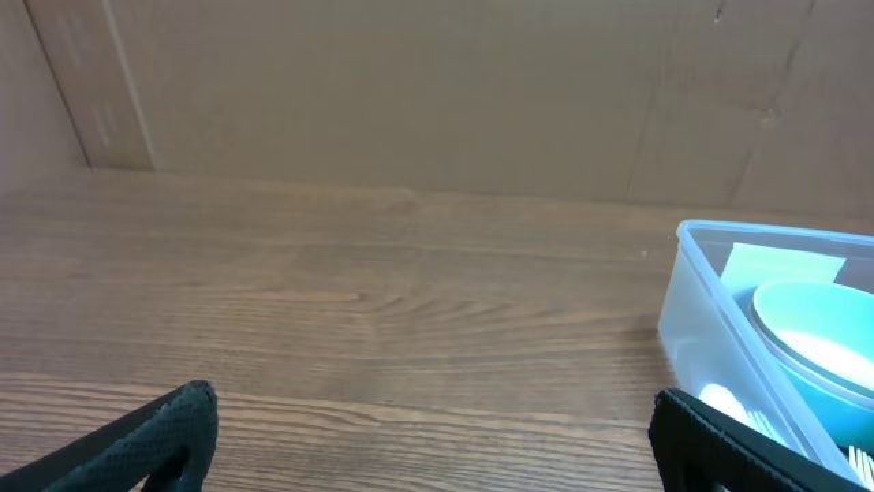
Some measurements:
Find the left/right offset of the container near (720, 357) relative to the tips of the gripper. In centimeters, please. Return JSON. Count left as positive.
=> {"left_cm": -16.6}
